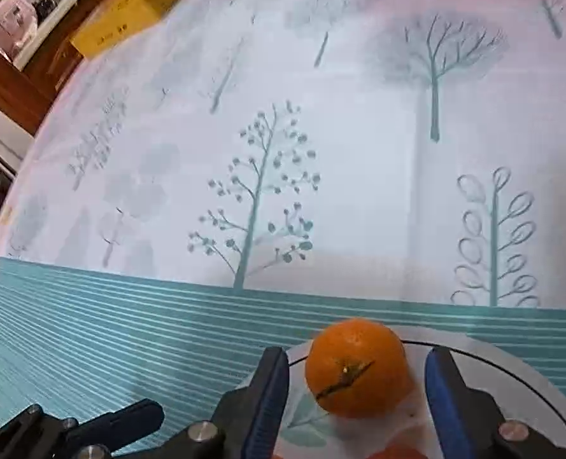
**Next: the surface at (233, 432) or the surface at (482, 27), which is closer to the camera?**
the surface at (233, 432)

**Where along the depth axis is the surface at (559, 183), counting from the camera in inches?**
5.9 in

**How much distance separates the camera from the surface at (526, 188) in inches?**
6.1 in

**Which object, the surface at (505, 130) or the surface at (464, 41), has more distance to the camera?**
the surface at (464, 41)

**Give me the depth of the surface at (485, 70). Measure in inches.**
7.7 in

